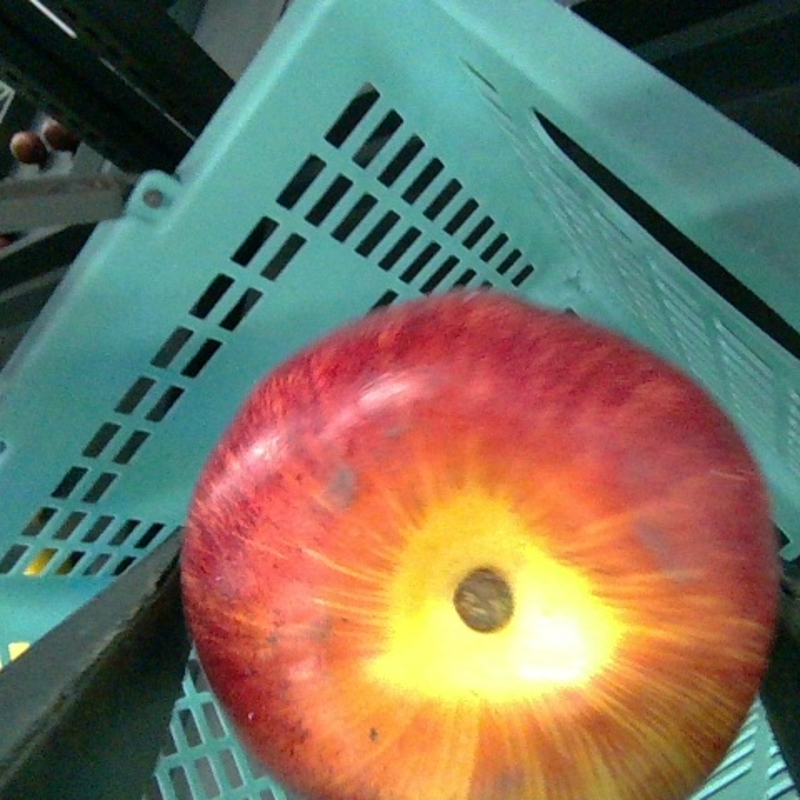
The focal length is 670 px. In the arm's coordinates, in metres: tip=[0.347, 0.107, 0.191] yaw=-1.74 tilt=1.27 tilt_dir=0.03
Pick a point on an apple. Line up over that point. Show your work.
Apple: at (479, 557)
Spot straight below the gripper: (458, 556)
Error right in the picture ≈ 0.015 m
Error up in the picture ≈ -0.015 m
Picture right, in the arm's axes = (cos(yaw), sin(yaw)) = (cos(-1.74), sin(-1.74)) = (-0.168, -0.986)
Picture up, in the arm's axes = (-sin(yaw), cos(yaw)) = (0.986, -0.168)
Move = error right · picture right + error up · picture up = 0.015 · (-0.168, -0.986) + (-0.015) · (0.986, -0.168) = (-0.017, -0.012) m
Goal = tip + move = (0.347, 0.107) + (-0.017, -0.012) = (0.330, 0.095) m
Length of the move = √((-0.017)² + (-0.012)²) = 0.021 m
Lined up before moving (within 0.02 m)? 0.021 ≥ 0.02, so no
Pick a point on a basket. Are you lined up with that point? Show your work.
Basket: at (400, 150)
Spot straight below the gripper: (458, 556)
Error right in the picture ≈ -0.041 m
Error up in the picture ≈ 0.216 m
Picture right, in the arm's axes = (cos(yaw), sin(yaw)) = (cos(-1.74), sin(-1.74)) = (-0.168, -0.986)
Picture up, in the arm's axes = (-sin(yaw), cos(yaw)) = (0.986, -0.168)
Move = error right · picture right + error up · picture up = -0.041 · (-0.168, -0.986) + 0.216 · (0.986, -0.168) = (0.220, 0.004) m
Goal = tip + move = (0.347, 0.107) + (0.220, 0.004) = (0.567, 0.111) m
Length of the move = √(0.220² + 0.004²) = 0.220 m
Lined up (within 0.02 m)? 0.220 ≥ 0.02, so no
